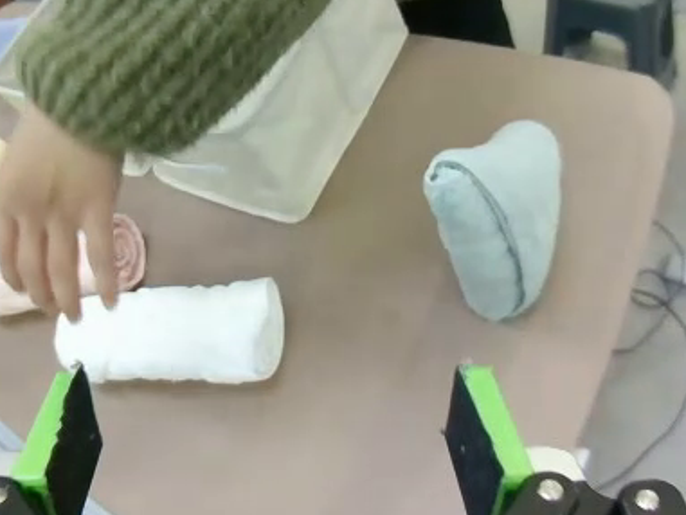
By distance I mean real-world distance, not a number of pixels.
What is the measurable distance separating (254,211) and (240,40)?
12.93 inches

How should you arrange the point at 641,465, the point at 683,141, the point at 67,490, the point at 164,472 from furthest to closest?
the point at 683,141
the point at 641,465
the point at 164,472
the point at 67,490

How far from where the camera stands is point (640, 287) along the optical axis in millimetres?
1416

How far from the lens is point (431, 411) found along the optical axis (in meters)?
0.521

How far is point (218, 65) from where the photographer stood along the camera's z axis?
13.68 inches

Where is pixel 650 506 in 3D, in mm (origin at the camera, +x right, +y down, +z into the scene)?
(53, 42, 97)

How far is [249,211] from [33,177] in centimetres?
30.7

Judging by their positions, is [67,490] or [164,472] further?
[164,472]

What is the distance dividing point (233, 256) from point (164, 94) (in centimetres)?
31.5

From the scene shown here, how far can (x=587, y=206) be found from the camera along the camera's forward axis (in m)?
0.559

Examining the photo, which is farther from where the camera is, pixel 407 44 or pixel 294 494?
pixel 407 44

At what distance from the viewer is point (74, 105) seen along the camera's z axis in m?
0.337

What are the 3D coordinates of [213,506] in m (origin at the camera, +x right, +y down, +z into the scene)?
(-0.107, 0.218, 0.533)

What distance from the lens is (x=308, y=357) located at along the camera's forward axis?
1.888 feet

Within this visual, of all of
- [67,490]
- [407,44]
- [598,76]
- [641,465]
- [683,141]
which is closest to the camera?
[67,490]

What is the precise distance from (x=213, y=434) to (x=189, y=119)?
31.5cm

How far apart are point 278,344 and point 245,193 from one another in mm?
158

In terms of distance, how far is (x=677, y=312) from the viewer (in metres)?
1.362

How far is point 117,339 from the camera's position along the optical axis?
1.818ft

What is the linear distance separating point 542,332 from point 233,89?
320 millimetres

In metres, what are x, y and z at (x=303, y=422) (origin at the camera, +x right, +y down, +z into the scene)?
(-0.032, 0.141, 0.548)

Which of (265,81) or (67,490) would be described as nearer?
(67,490)

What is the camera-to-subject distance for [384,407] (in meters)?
0.535
